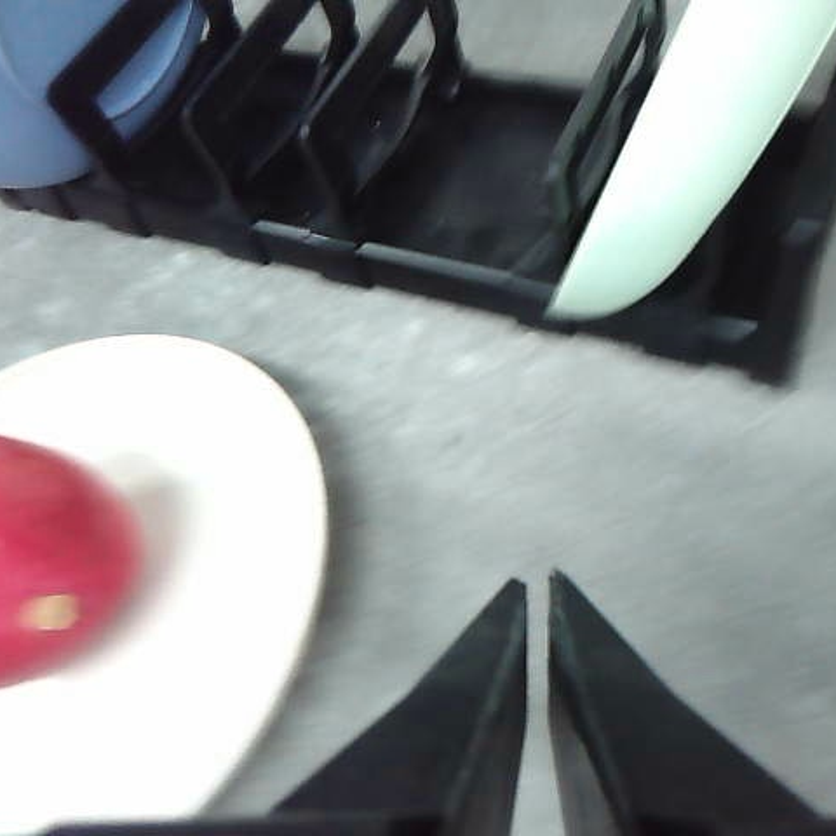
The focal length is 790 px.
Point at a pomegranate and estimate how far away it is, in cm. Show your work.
Pixel: (33, 561)
Edges: (52, 451), (52, 666)
Size in pixels = 666 - 451 = 215 px
True size ~ 6.4 cm
Depth = focal length * true size / size in pixels = 790 * 6.4 / 215 = 23.5 cm
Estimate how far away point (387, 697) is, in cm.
24.5
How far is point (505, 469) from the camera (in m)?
0.28
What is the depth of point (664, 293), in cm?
26.4
